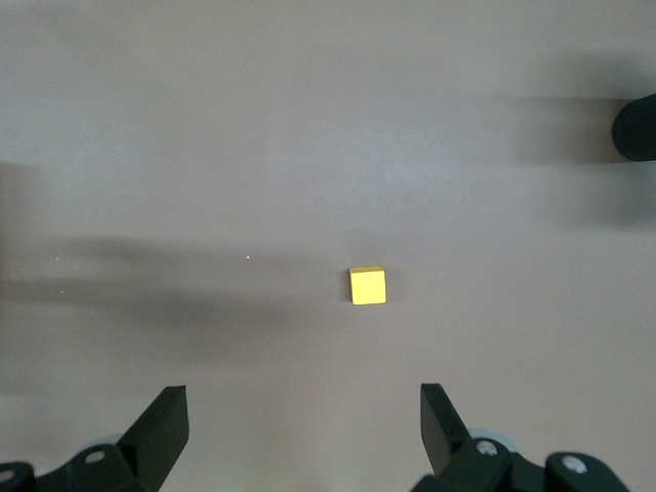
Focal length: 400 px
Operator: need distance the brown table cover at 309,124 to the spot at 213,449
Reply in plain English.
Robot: Straight line: 57.0 cm.
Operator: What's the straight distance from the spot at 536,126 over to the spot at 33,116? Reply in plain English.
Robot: 78.6 cm
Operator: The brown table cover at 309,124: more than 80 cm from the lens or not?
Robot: No
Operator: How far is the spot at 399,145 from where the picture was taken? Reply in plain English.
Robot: That's 61.8 cm.
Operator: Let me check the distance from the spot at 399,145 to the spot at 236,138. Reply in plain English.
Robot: Best guess: 25.4 cm.
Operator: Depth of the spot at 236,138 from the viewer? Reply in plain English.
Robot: Looks like 61.8 cm.
